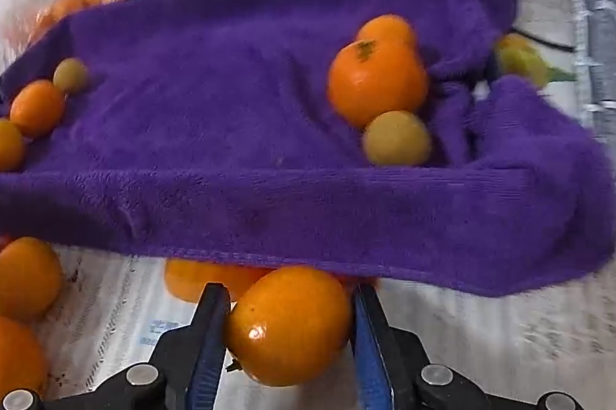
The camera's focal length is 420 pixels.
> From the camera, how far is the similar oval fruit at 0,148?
0.210m
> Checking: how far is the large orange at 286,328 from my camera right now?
0.101m
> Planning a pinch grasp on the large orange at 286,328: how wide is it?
0.035m
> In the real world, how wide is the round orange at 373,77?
0.042m
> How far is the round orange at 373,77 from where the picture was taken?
0.160m
